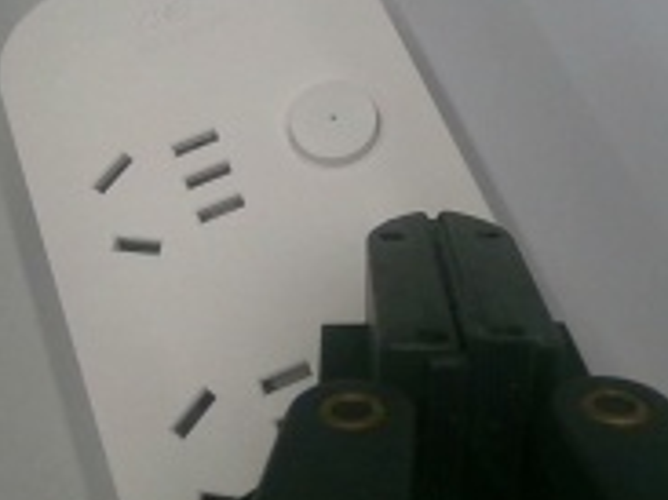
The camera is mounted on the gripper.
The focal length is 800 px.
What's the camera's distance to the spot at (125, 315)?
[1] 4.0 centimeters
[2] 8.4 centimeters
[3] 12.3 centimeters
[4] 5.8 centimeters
3
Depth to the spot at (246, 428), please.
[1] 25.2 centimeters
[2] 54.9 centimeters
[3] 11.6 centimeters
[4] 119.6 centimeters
3
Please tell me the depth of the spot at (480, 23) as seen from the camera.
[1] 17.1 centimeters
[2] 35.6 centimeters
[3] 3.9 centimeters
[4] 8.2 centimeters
1
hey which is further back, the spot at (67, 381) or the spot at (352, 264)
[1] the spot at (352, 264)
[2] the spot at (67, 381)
2
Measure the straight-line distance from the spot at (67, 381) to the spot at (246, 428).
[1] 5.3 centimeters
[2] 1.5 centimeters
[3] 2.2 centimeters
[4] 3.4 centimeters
1
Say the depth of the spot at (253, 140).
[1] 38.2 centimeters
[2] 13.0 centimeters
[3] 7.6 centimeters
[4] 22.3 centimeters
2
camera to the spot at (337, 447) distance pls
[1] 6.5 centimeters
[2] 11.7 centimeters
1
